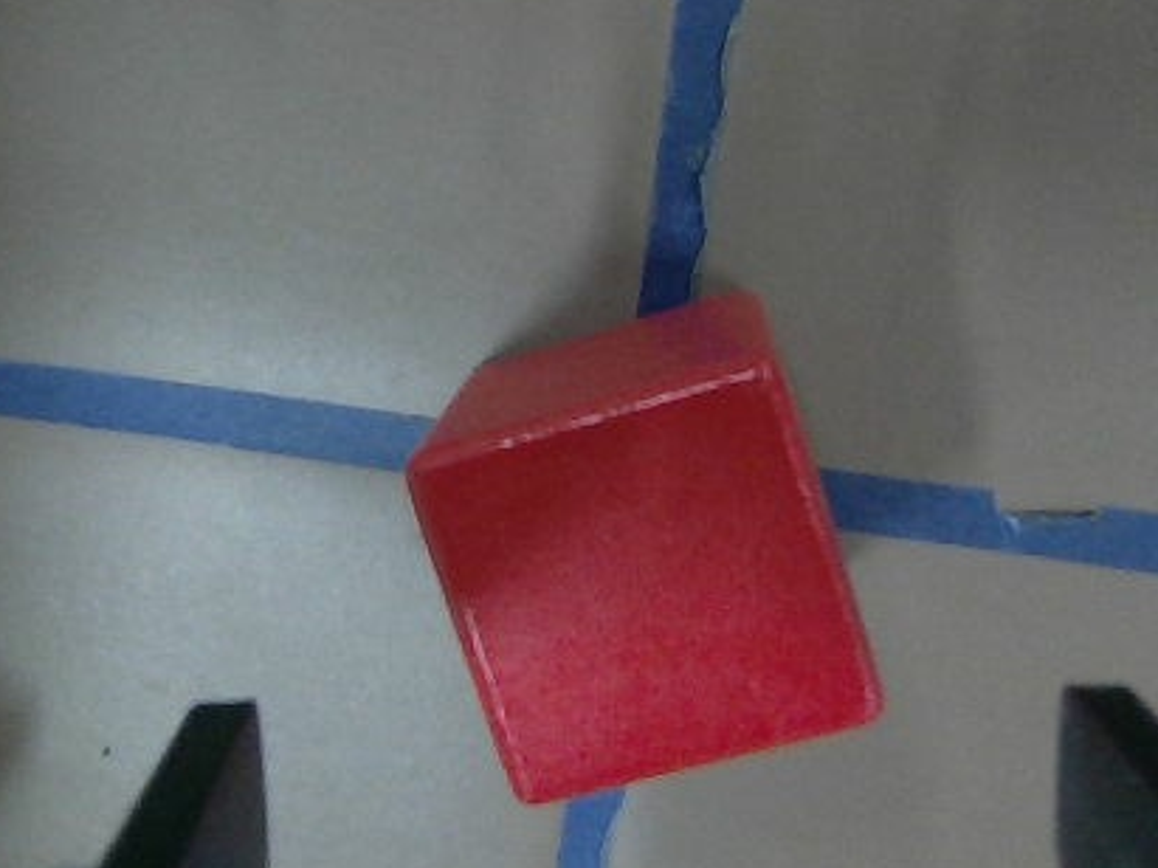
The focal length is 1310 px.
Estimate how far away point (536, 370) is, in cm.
19.4
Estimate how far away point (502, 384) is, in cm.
19.1
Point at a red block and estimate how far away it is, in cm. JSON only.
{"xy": [615, 488], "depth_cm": 16.3}
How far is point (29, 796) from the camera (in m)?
0.23
